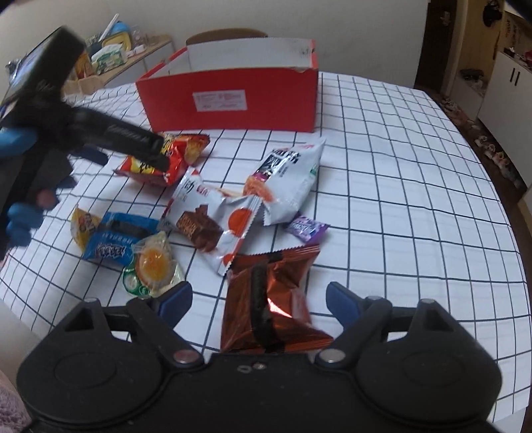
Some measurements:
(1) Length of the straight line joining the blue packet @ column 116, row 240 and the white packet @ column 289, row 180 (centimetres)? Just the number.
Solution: 19.3
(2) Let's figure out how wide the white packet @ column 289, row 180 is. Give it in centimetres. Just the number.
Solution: 6.0
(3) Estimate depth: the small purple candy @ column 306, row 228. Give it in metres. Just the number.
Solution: 0.238
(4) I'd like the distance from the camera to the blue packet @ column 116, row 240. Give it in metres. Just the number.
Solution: 0.226
